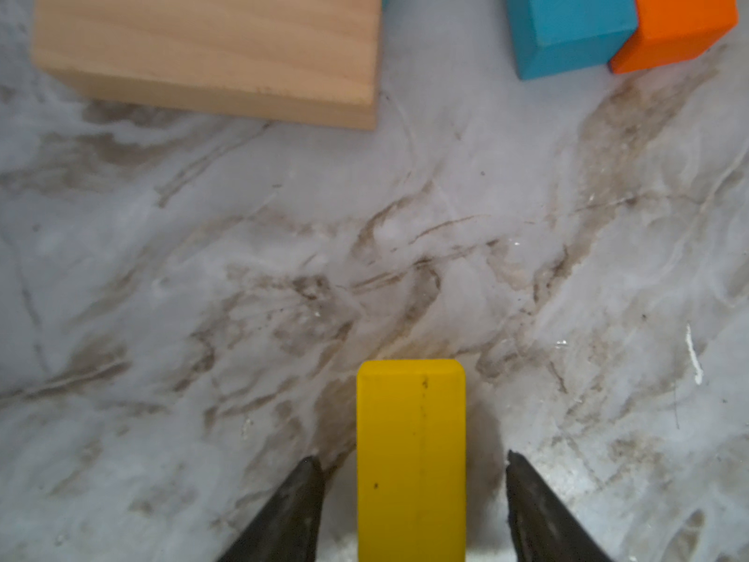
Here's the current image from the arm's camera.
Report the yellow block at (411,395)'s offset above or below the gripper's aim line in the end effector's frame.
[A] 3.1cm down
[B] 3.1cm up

[B]

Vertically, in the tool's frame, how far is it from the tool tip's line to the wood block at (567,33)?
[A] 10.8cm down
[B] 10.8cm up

[B]

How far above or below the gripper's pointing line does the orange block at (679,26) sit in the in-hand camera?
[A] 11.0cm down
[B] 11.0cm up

[B]

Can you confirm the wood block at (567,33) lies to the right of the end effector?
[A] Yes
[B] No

[A]

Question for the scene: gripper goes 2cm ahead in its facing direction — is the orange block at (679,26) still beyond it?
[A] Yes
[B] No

[A]

